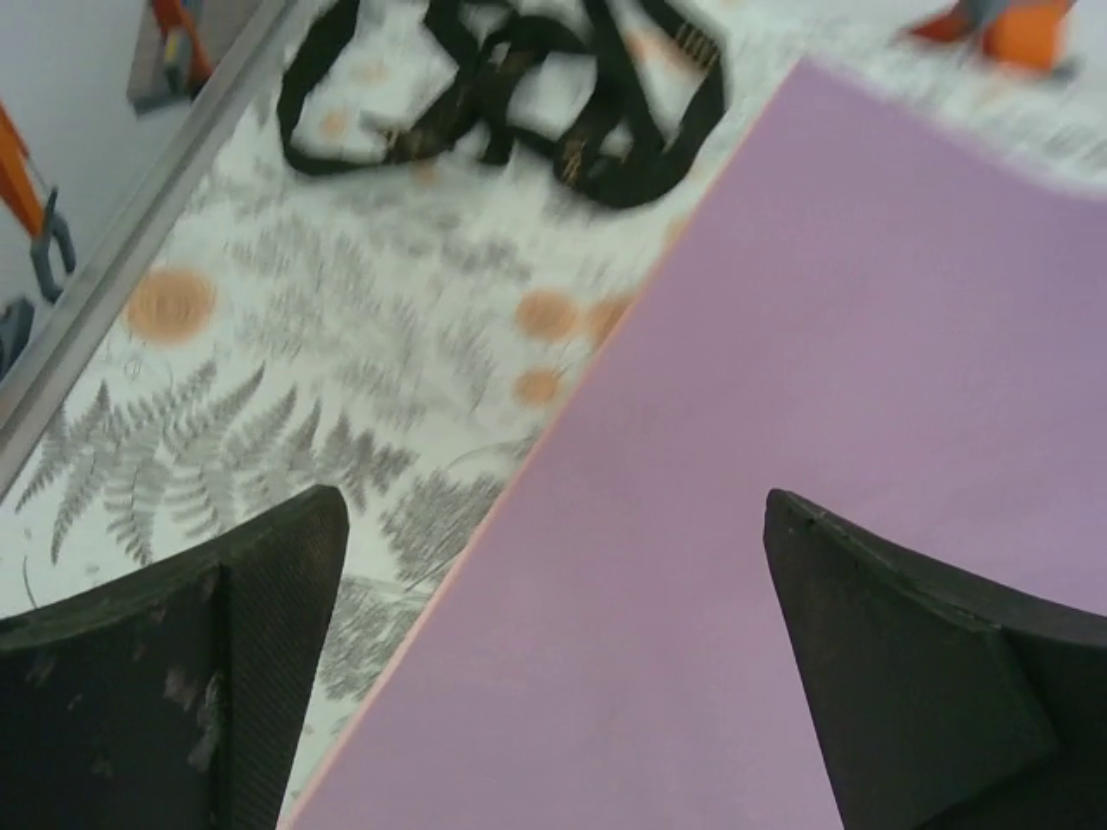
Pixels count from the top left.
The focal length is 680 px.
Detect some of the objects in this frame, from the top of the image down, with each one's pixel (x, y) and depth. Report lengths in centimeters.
1. orange plastic object: [1028, 35], 43.5 cm
2. black strap: [614, 156], 36.8 cm
3. pink cloth: [865, 317], 35.2 cm

